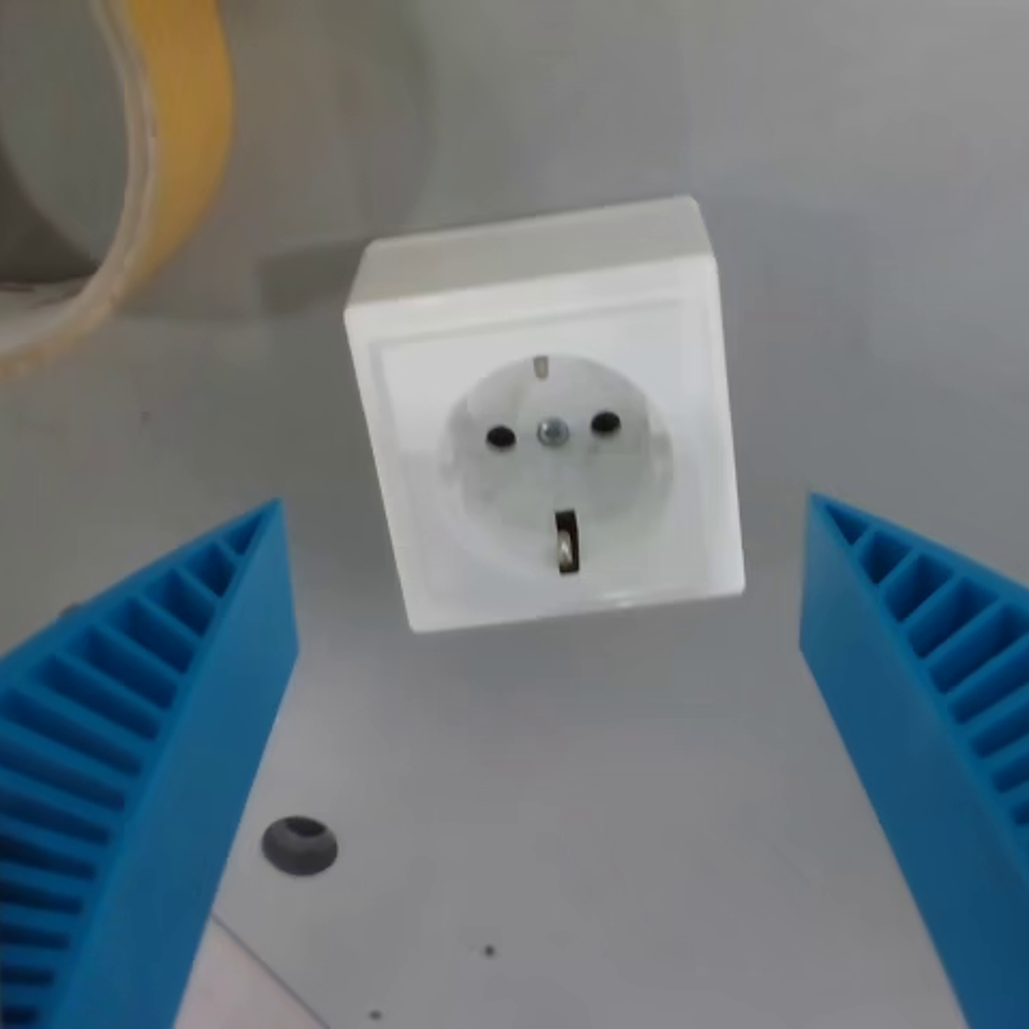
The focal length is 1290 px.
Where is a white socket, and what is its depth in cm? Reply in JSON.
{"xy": [543, 359], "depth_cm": 21.9}
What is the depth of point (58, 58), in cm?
23.9
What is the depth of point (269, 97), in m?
0.24
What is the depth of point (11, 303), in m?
0.24
